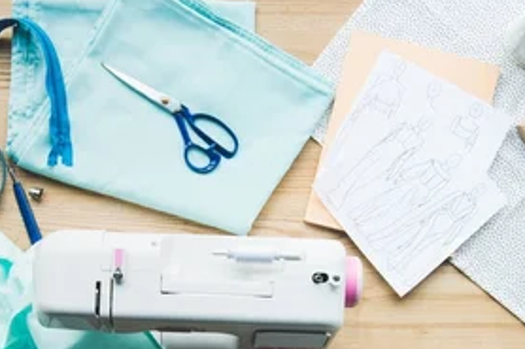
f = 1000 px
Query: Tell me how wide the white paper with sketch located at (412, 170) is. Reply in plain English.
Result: The true width of the white paper with sketch located at (412, 170) is 0.23 m.
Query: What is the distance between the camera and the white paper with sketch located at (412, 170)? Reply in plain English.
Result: The distance between the lens and the white paper with sketch located at (412, 170) is 1.33 m.
